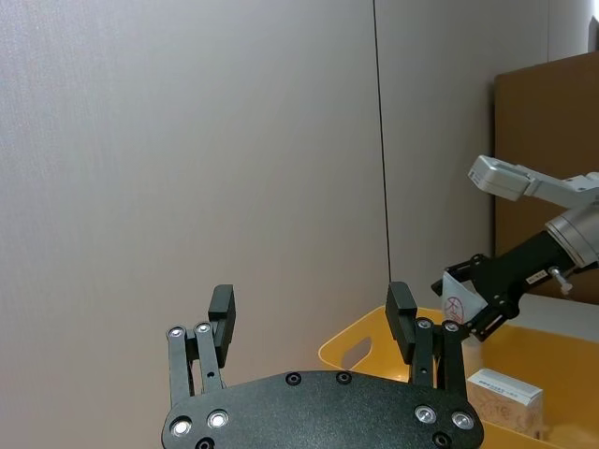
> Note to self: check how much farther the spot at pixel (502, 94) is from the camera than the spot at pixel (324, 52). Report lengths in m. Just the number.
0.336
> Calculate the distance from the spot at pixel (502, 94) to the spot at pixel (410, 407). Report lengths in m. Just the number.
0.881
> Is the gap between the camera and the spot at pixel (81, 120) smaller than 0.2 m?
No
> Looking at this photo, is the spot at pixel (528, 24) or the spot at pixel (410, 407) farther from where the picture was taken?
spot at pixel (528, 24)
> How far off is the spot at pixel (280, 338) from whoever took this picture in m? Just the number.
0.460
> What's the range from the camera to the spot at pixel (183, 72) in m? Just the number.
0.352
> Estimate how far the spot at pixel (280, 338) lies from the spot at pixel (81, 120) in the physical scene. Report lengths in m. Just the number.
0.319
